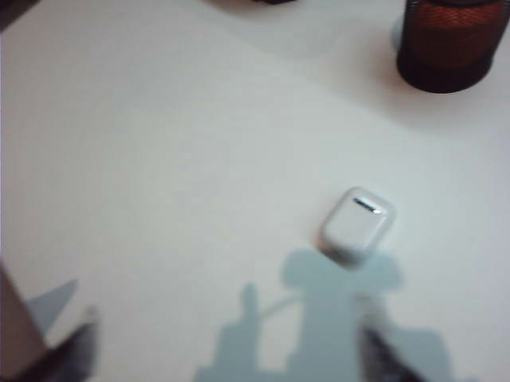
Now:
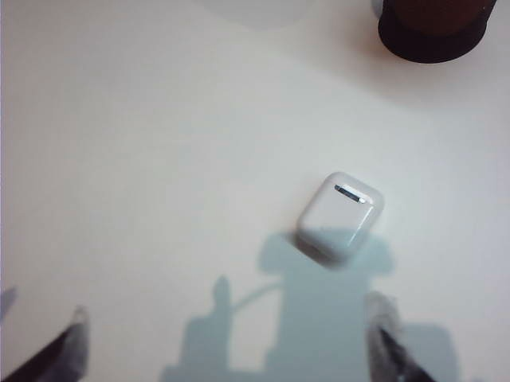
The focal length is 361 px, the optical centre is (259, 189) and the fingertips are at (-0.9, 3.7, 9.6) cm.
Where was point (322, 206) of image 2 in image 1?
[342, 216]
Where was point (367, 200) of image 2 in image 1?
[382, 211]
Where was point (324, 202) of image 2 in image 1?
[344, 212]
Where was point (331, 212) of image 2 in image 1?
[350, 221]
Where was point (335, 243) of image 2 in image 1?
[352, 247]
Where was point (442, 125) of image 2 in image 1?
[451, 148]
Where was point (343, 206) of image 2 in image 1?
[360, 216]
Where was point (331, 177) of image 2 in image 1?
[350, 191]
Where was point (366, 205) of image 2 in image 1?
[380, 215]
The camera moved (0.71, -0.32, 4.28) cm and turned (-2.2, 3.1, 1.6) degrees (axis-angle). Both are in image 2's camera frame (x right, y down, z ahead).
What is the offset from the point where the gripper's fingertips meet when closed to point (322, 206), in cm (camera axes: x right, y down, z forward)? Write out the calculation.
In image 1: (342, 216)
Lens distortion: small
Corrected for the turn = (342, 216) rotated by (2.2, -3.1, -1.6) degrees = (322, 200)
Parallax in y = 200 - 206 = -6 px, too small to triangulate
Depth by eye ≈ 23.8 cm
Right of the camera = (x - centre x) · depth / focal length = (322 - 259) · 23.8 / 361 = 4.2 cm
Down from the camera = (y - centre y) · depth / focal length = (206 - 189) · 23.8 / 361 = 1.1 cm
From the fingertips = (right, down, depth) - fingertips = (4.2, 1.1, 23.8) - (-0.9, 3.7, 9.6) = (5.1, -2.6, 14.2) cm
Is that point where the fingertips would close? no
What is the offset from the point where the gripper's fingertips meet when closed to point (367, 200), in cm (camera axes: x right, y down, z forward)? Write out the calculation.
In image 1: (382, 211)
Lens distortion: small
Corrected for the turn = (382, 211) rotated by (2.2, -3.1, -1.6) degrees = (361, 194)
Parallax in x = 361 - 367 = -6 px, too small to triangulate
Depth by eye ≈ 23.3 cm
Right of the camera = (x - centre x) · depth / focal length = (367 - 259) · 23.3 / 361 = 7.0 cm
Down from the camera = (y - centre y) · depth / focal length = (200 - 189) · 23.3 / 361 = 0.7 cm
From the fingertips = (right, down, depth) - fingertips = (7.0, 0.7, 23.3) - (-0.9, 3.7, 9.6) = (7.9, -3.0, 13.7) cm
Is that point where the fingertips would close? no
